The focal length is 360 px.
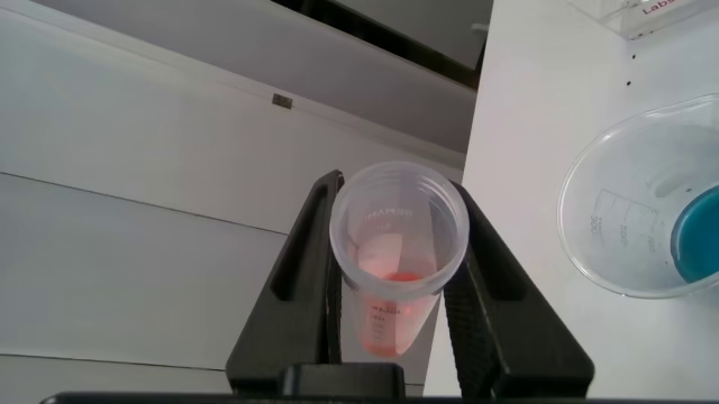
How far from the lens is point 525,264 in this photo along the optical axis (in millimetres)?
317

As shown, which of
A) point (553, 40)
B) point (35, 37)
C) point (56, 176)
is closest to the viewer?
point (553, 40)

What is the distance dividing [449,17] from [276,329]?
5.521 feet

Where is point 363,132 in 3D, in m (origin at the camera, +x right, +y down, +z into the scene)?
(0.025, -0.163, 0.874)

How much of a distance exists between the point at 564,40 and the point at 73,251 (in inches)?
42.55

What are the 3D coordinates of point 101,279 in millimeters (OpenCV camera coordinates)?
(-629, 199, 902)

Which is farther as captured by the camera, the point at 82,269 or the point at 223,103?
the point at 82,269

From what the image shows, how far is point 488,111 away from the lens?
1.350 feet

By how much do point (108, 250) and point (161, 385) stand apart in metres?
0.368

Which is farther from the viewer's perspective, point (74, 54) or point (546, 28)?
point (74, 54)

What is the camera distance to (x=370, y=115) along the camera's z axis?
112.3 cm

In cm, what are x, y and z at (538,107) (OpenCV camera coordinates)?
(17.8, -9.0, 34.6)

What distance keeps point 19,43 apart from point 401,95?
87.5cm

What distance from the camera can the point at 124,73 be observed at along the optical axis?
713mm

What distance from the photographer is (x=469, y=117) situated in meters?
1.179

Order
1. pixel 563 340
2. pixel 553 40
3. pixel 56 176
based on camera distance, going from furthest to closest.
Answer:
1. pixel 56 176
2. pixel 553 40
3. pixel 563 340

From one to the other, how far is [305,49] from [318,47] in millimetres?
37

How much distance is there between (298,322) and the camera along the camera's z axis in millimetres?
73

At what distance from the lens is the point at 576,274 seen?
10.71 inches

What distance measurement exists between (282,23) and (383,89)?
1.098 feet

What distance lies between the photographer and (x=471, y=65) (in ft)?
5.127

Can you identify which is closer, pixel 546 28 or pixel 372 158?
pixel 546 28

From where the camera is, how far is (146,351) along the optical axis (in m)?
0.918
